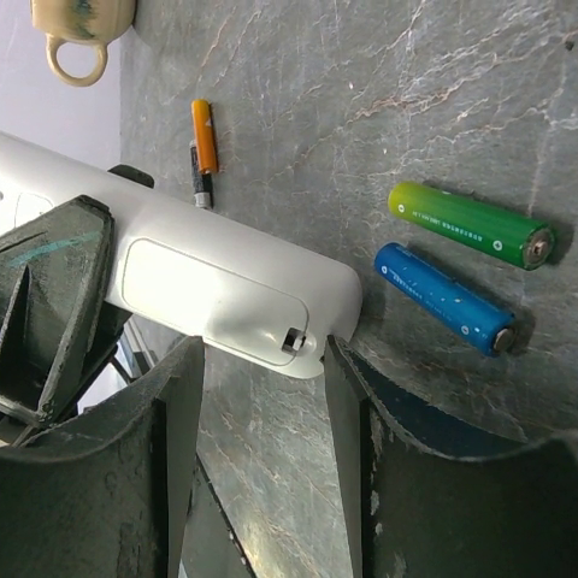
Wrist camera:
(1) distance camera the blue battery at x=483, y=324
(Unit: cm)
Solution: ~10.3 centimeters
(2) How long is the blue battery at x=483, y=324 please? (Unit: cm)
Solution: ~4.2 centimeters
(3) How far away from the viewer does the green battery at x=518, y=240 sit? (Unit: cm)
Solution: ~9.3 centimeters
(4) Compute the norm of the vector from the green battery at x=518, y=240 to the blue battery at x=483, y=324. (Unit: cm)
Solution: ~2.0 centimeters
